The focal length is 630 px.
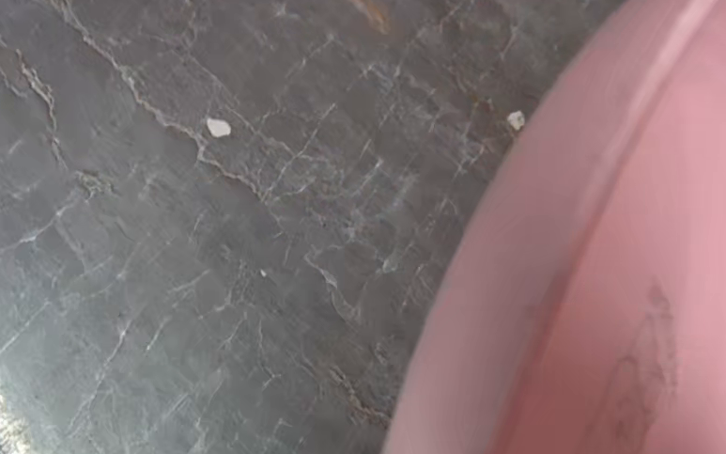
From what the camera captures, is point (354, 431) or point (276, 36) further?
point (276, 36)

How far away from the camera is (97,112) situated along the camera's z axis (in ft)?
0.748

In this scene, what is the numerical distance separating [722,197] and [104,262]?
18.6cm

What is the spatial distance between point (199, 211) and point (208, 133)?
1.09 inches

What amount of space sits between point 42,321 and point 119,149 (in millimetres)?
61

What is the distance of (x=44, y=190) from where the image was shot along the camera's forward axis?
219 mm

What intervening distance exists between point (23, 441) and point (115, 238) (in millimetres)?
67

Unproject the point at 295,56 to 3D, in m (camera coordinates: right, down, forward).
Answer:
(-0.026, -0.062, 0.244)

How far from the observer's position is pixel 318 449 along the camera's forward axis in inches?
8.51

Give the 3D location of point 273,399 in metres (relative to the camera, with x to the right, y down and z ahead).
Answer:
(-0.031, 0.055, 0.217)

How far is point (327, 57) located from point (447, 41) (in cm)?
5.0

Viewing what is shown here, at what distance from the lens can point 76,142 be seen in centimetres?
22.5

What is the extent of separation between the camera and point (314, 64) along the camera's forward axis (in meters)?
0.245

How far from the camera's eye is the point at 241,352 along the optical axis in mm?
219

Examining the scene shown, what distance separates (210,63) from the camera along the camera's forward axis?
238 millimetres

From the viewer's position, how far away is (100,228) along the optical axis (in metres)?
0.220

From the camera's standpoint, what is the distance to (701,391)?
156 mm

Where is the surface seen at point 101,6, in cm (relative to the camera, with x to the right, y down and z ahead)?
(-9.8, -7.7, 23.6)

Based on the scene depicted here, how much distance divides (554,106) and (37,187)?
19.6 centimetres
